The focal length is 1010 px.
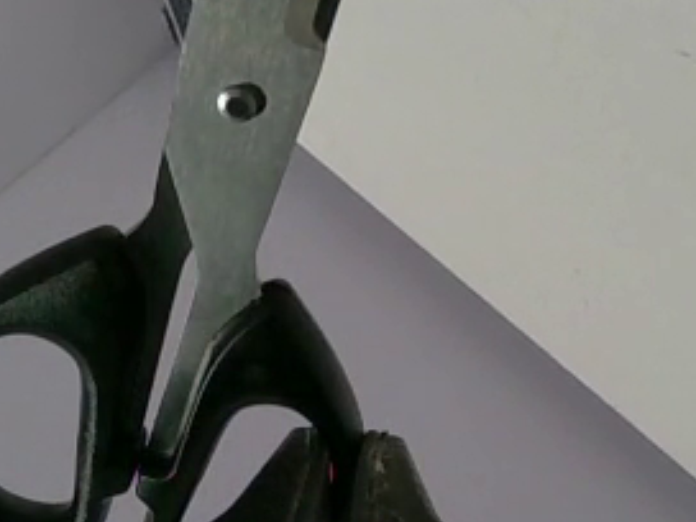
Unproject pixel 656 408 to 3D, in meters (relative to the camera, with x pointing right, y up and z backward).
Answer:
(0.161, -0.077, -0.514)

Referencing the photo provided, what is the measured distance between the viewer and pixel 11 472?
2.039ft

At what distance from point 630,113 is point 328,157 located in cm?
29.6

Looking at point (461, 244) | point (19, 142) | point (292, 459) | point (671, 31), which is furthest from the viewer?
point (19, 142)

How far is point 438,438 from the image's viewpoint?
0.604 meters

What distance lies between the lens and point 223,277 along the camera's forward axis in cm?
13.1

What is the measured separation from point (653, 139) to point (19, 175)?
48.5 centimetres

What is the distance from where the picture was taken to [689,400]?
476 mm

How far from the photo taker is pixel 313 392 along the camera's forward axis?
0.451 ft

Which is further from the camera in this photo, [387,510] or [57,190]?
[57,190]

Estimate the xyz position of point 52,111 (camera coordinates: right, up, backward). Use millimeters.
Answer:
(-197, 99, -689)

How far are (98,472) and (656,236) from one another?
29.9 centimetres

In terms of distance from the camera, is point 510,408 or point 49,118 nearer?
point 510,408

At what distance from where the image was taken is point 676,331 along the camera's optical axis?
439mm

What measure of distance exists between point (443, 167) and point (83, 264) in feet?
1.270

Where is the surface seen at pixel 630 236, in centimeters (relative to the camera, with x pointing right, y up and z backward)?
(11.7, 1.0, -41.2)

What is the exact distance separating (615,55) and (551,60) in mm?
35

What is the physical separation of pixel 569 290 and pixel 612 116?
0.149 metres

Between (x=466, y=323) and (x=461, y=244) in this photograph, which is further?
(x=466, y=323)

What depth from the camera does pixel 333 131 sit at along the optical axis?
23.29 inches

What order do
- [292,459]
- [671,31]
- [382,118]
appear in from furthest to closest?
1. [382,118]
2. [671,31]
3. [292,459]

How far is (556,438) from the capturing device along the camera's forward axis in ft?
1.955

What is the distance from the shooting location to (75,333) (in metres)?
0.136
